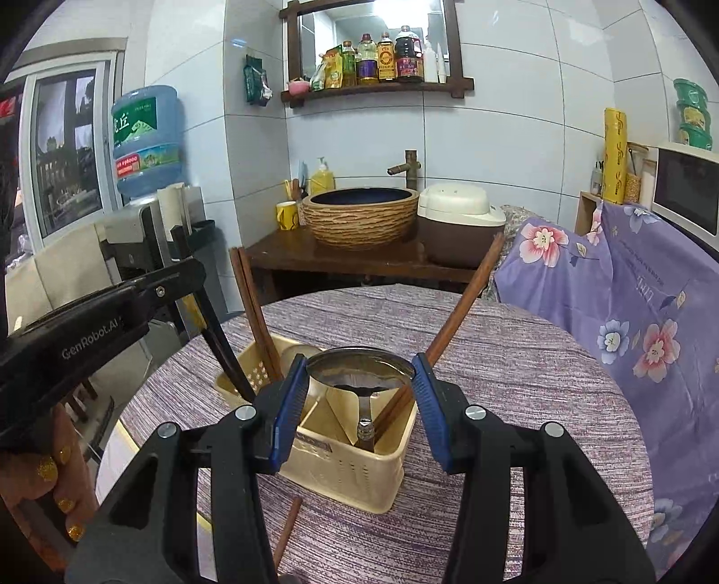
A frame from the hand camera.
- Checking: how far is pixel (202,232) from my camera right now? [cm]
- 78.5 cm
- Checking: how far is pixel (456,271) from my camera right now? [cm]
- 67.6 cm
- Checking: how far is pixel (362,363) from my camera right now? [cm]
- 11.5 cm
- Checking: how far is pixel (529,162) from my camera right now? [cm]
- 86.3 cm
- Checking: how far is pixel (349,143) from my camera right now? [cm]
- 102.3 cm
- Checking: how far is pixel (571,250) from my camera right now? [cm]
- 55.8 cm
